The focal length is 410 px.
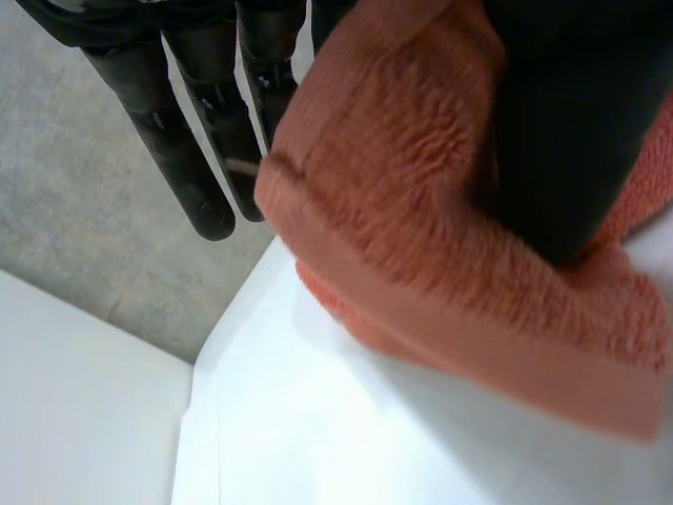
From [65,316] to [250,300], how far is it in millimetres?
243

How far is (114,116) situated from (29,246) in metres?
0.207

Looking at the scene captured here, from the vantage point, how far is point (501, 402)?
139 millimetres

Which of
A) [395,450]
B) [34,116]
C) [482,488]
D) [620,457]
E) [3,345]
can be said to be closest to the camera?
[620,457]

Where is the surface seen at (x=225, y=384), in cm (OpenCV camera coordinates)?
(-11.0, 12.6, 40.4)

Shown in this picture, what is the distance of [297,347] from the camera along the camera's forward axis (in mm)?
307

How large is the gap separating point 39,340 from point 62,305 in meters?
0.103

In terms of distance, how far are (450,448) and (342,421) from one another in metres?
0.075

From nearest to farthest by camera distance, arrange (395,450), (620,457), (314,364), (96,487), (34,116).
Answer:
1. (620,457)
2. (395,450)
3. (314,364)
4. (96,487)
5. (34,116)

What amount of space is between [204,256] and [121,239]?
11.4cm

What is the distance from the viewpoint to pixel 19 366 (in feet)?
1.308

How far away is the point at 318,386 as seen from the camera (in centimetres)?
24.8

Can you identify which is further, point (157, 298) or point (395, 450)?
point (157, 298)

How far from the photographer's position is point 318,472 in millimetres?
200

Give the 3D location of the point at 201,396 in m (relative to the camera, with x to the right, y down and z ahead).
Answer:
(-0.152, 0.156, 0.459)

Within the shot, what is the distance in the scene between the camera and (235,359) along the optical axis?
0.426m

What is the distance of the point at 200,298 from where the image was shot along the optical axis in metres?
0.621

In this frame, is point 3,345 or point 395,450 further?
point 3,345

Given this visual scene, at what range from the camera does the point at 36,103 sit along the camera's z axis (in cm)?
51.8

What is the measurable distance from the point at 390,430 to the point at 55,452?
30.9 centimetres

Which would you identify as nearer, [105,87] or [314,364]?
[314,364]

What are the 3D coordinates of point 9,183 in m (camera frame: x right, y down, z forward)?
(-0.421, -0.093, 0.526)

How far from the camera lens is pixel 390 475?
0.528 feet
